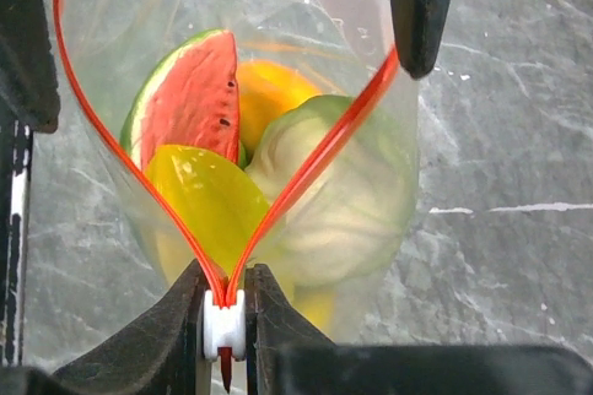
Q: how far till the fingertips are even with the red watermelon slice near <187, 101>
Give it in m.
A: 0.110 metres ahead.
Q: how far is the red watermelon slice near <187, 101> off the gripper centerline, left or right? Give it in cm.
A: About 2.4 centimetres to the left.
